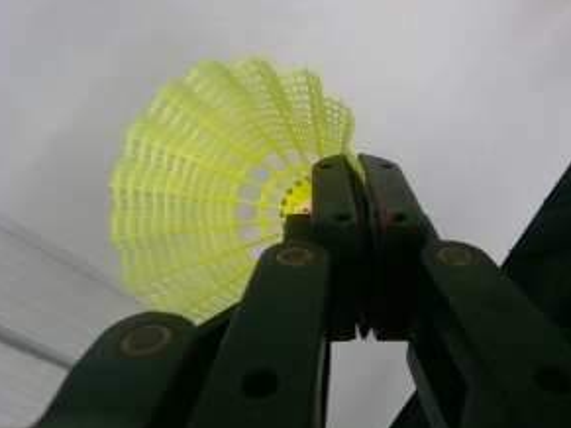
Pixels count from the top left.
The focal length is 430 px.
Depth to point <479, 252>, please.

0.078 m

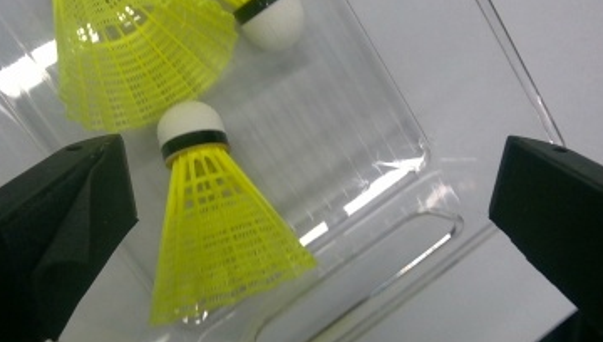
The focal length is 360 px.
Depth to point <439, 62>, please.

0.189 m

